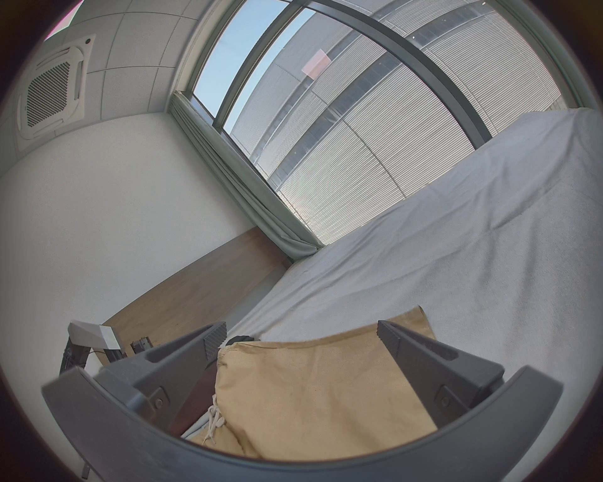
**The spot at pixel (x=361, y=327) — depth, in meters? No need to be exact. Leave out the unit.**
0.26

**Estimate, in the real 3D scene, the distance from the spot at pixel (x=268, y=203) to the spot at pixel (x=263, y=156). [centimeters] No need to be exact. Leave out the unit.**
49

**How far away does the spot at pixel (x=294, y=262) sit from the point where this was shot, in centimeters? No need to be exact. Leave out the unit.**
139

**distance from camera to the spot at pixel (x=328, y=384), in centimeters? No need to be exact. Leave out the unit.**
19

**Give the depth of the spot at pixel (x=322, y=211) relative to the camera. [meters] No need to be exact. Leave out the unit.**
1.23

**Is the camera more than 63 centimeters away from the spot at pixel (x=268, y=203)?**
yes

